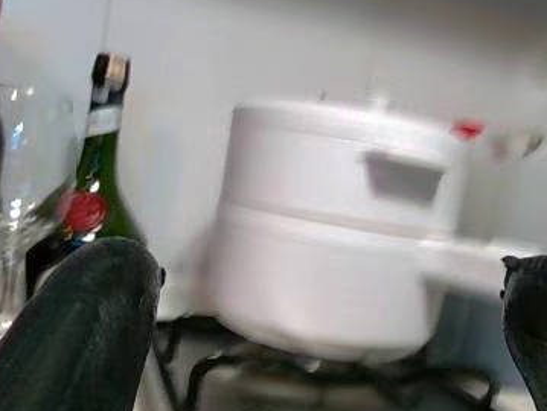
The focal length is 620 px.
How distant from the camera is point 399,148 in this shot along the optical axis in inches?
16.07

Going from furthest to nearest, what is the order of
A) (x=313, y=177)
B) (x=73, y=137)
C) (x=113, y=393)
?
(x=73, y=137) → (x=313, y=177) → (x=113, y=393)

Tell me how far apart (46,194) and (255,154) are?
0.18 meters

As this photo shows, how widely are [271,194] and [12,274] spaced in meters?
0.21

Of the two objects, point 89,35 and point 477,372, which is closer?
point 477,372

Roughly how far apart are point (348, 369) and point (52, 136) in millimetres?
308

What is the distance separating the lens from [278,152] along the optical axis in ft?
1.42

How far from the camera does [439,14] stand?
0.74 m

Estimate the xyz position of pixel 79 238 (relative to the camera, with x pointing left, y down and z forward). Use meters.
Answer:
(0.154, 0.026, 0.486)

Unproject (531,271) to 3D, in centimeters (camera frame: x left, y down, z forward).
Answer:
(-3.8, 1.0, 9.0)

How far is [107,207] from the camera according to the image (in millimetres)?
511

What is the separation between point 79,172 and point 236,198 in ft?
0.48

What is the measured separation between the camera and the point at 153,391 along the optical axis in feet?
1.35

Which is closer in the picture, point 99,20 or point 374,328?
point 374,328

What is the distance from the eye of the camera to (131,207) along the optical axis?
1.983 ft

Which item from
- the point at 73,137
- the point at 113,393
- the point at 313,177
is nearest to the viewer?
the point at 113,393

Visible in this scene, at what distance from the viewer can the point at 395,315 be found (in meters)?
0.42

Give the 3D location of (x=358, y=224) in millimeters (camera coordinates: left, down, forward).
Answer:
(-57, 13, 412)

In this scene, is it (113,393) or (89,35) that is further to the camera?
(89,35)

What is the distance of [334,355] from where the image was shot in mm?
420

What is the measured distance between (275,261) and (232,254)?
4.2 centimetres

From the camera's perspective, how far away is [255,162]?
0.45 metres

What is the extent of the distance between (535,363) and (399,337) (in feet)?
1.15
